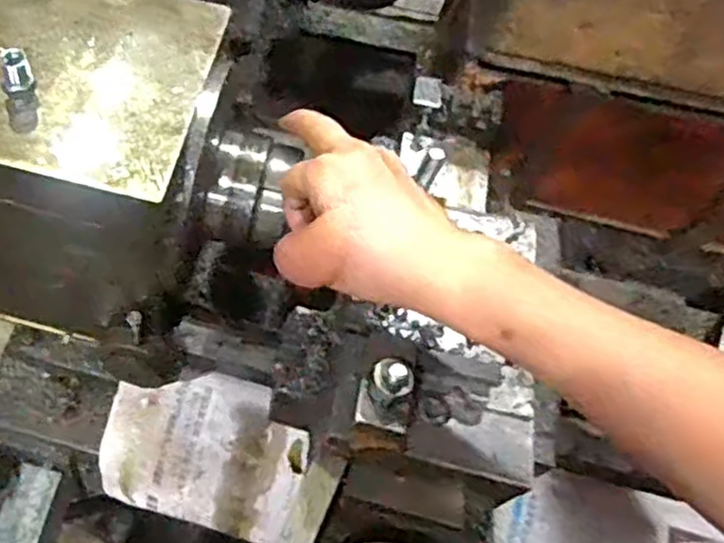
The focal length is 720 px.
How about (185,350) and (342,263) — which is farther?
(185,350)

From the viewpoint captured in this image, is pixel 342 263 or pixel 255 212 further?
pixel 255 212

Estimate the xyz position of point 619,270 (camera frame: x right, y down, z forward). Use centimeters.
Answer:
(24.0, -0.4, 79.9)

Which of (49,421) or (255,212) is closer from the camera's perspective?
(255,212)

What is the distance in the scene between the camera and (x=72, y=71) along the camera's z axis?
38.3 centimetres

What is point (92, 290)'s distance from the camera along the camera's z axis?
609 mm

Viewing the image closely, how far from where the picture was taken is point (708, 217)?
75.5 cm

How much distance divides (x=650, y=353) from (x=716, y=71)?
0.352m

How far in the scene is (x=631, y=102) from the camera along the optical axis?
66.1 centimetres

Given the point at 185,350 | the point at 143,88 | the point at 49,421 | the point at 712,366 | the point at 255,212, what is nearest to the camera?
the point at 712,366

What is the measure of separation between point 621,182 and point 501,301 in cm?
43.0

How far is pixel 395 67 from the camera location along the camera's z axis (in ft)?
2.963

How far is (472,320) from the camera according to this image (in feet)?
1.201

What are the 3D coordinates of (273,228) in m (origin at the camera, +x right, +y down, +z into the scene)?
(-0.056, -0.027, 0.448)

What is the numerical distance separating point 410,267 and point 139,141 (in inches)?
6.12

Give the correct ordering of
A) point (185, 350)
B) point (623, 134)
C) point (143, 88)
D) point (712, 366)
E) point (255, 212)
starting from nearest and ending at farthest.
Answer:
1. point (712, 366)
2. point (143, 88)
3. point (255, 212)
4. point (185, 350)
5. point (623, 134)

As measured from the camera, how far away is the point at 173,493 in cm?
59.1

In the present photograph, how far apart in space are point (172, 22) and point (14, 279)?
11.20 inches

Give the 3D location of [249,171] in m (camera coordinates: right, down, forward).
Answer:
(-0.069, -0.061, 0.433)

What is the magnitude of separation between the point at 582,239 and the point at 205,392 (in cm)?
41.3

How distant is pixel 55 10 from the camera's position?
0.398 metres

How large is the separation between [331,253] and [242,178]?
87 millimetres

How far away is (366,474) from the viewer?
45.9cm
